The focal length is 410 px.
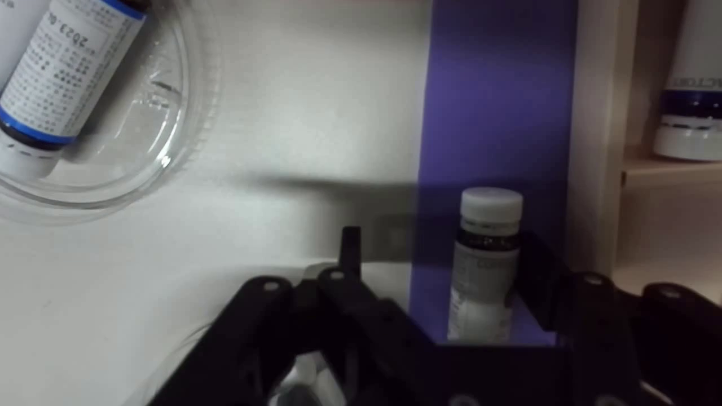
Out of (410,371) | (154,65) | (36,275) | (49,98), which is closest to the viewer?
(410,371)

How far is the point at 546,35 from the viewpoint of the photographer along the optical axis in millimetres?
150

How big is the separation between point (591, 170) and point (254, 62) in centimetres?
12.8

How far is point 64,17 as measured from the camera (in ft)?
0.427

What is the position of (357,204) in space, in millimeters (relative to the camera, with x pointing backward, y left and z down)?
(-170, 2, 0)

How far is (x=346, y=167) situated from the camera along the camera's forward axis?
0.546 ft

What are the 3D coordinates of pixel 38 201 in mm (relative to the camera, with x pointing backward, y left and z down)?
(-174, 137, -2)

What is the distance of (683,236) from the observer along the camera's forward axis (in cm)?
16.5

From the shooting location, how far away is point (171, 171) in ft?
0.556

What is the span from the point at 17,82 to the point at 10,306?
110mm

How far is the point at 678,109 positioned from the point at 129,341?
239 millimetres

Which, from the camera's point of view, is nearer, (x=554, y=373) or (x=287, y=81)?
(x=554, y=373)

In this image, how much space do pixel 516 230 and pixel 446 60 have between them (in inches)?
2.68

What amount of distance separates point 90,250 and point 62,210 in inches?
0.79

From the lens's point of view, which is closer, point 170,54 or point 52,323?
point 170,54

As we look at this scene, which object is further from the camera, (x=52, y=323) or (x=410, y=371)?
(x=52, y=323)

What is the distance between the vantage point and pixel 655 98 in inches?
5.93

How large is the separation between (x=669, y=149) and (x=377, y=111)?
0.103 metres

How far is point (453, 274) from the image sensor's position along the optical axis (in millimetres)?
169

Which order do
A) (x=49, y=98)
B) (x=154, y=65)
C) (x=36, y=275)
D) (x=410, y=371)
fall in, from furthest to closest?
(x=36, y=275)
(x=154, y=65)
(x=49, y=98)
(x=410, y=371)

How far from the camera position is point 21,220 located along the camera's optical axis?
17.7cm

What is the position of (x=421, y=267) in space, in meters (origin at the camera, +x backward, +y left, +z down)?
(-0.175, -0.025, 0.026)

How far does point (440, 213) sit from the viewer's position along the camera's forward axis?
168 mm
